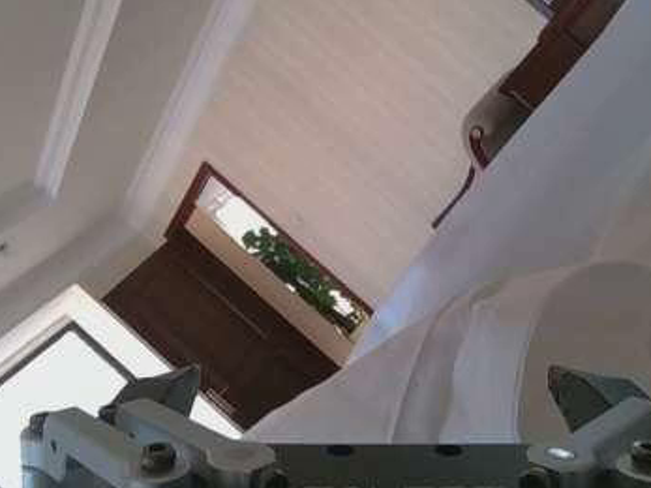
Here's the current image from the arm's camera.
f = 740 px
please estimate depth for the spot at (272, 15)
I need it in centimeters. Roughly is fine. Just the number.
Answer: 419
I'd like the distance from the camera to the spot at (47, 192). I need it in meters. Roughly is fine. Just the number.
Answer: 4.45
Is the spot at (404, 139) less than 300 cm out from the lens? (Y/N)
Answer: N
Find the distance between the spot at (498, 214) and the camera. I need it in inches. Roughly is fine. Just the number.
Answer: 20
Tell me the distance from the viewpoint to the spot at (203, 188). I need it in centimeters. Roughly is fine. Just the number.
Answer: 527
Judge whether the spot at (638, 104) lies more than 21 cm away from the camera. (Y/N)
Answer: Y
